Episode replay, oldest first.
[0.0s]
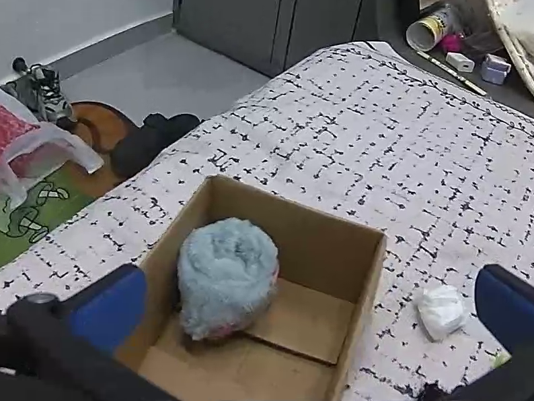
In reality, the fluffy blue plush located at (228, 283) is eight centimetres wide.
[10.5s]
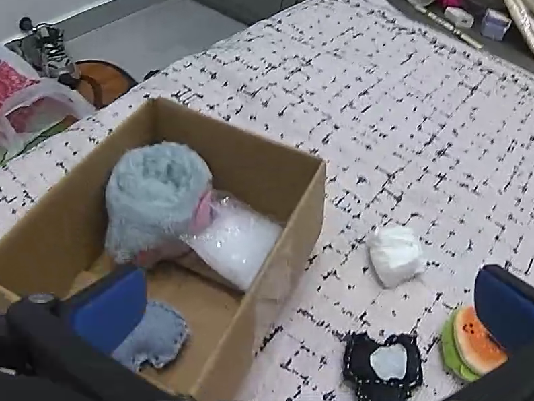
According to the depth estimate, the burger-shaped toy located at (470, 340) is thirty-two centimetres from the camera.
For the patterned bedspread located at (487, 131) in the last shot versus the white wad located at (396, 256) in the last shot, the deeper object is the patterned bedspread.
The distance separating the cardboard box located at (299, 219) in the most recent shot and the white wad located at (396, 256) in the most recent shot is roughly ten centimetres.
